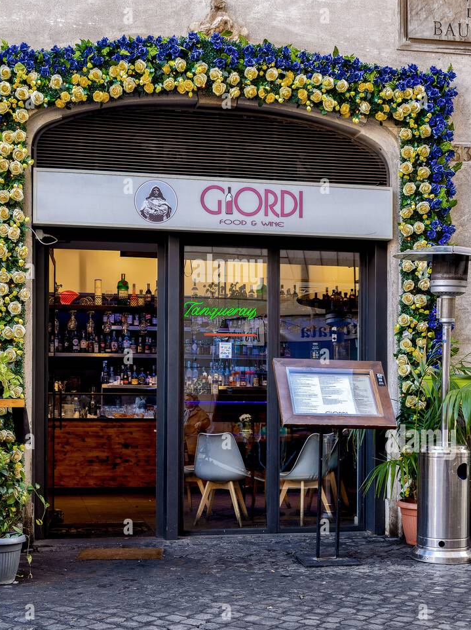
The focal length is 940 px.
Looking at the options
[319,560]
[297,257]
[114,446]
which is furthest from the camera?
[114,446]

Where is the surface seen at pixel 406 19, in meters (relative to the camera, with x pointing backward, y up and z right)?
(-8.25, 2.62, 1.51)

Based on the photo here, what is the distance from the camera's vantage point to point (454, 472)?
7.03m

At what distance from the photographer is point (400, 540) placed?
25.8 feet

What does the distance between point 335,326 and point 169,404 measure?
5.49 feet

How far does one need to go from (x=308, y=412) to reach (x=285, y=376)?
353 millimetres

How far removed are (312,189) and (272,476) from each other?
2.48 m

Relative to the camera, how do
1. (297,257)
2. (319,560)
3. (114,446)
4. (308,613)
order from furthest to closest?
(114,446), (297,257), (319,560), (308,613)

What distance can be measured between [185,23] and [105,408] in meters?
4.44

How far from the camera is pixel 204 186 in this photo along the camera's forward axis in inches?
304

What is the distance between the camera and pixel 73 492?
10402 millimetres

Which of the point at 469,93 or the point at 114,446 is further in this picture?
the point at 114,446

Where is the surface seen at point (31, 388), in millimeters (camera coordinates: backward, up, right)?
(-7455, -582, -1625)

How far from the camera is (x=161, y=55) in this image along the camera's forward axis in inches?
297

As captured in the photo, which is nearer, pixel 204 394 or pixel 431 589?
pixel 431 589

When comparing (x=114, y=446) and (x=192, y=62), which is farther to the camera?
(x=114, y=446)

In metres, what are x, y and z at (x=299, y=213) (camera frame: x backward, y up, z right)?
(-7.92, 0.86, 0.54)

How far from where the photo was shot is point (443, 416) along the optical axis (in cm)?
712

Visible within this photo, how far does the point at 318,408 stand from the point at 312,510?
1.60 meters

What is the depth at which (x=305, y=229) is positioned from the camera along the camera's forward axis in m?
7.91

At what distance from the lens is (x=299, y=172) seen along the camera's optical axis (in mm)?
8029

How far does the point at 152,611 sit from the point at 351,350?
3.52 metres

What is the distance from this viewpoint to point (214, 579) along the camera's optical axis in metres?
6.47
